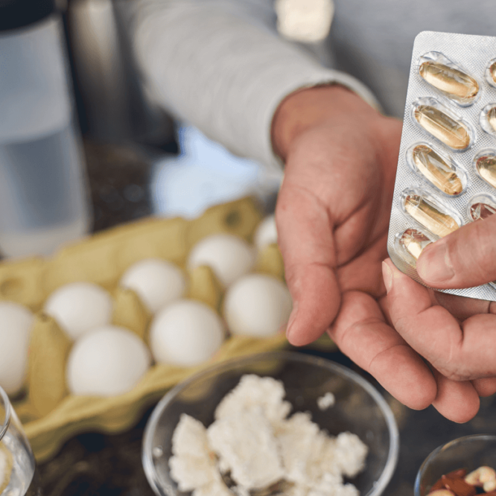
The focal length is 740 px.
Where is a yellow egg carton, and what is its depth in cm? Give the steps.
Location: (128, 312)
Edges: (13, 399), (258, 209)
Size in the image = √((258 - 13)² + (399 - 209)²) = 310 px
True size ≈ 20.1 cm
Depth = focal length × true size / size in the image = 740 × 20.1 / 310 = 48.0 cm
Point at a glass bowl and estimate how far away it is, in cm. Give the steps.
Location: (301, 398)
Edges: (153, 411), (391, 411)
Size in the image = 391 - 153 = 238 px
True size ≈ 13.4 cm
Depth = focal length × true size / size in the image = 740 × 13.4 / 238 = 41.7 cm
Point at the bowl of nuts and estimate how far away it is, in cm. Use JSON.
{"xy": [493, 469], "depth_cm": 36.9}
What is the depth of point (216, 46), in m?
0.56
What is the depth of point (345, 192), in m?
0.38
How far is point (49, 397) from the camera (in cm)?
42.2
